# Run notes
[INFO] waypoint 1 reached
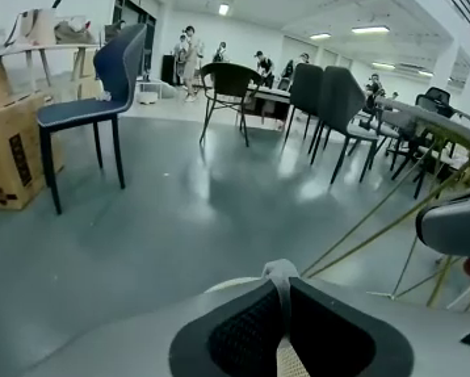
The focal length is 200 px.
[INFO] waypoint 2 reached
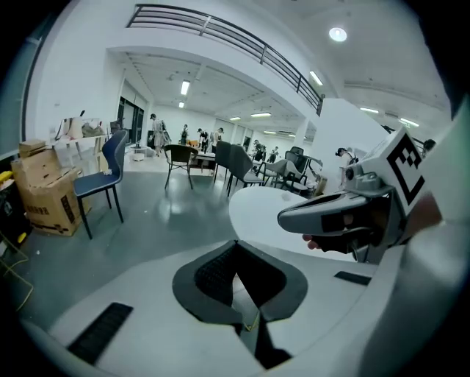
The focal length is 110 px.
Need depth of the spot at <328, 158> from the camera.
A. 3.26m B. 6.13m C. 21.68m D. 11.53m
A
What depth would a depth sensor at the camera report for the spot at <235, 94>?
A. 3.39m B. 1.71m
A
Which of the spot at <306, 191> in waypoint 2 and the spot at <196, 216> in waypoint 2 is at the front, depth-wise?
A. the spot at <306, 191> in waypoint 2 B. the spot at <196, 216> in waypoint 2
B
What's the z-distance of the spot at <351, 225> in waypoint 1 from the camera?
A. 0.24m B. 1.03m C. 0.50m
B
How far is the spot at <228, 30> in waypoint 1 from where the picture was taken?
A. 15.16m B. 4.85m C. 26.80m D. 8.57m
B
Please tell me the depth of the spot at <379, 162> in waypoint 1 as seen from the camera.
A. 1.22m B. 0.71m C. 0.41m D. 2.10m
D
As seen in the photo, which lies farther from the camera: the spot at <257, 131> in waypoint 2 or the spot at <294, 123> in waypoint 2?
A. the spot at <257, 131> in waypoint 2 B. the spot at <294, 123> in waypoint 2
A
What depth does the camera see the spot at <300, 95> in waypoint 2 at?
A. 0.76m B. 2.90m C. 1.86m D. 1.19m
B
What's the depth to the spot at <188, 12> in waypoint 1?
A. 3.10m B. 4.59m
B
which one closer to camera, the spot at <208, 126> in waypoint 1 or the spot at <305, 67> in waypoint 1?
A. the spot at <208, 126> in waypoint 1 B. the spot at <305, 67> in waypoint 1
B
